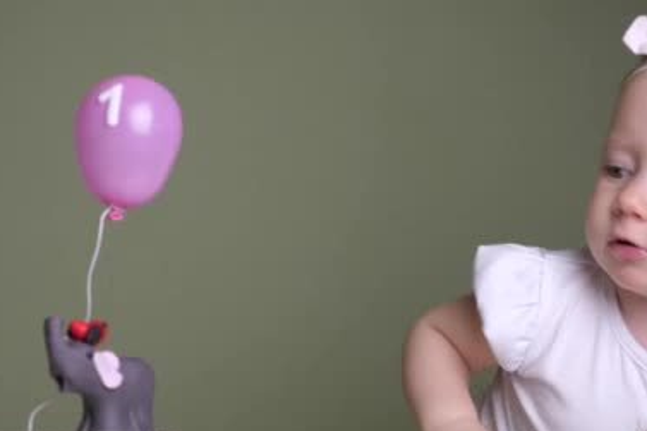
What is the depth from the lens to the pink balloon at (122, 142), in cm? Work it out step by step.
Opposite edges: (128, 74), (128, 209)
Actual span across the line of sight ≈ 6.9 cm
Span in the image = 209 - 74 = 135 px
Focal length ≈ 2390 px
Distance from the camera = focal length × actual span / span in the image = 2390 × 6.9 / 135 = 122.2 cm
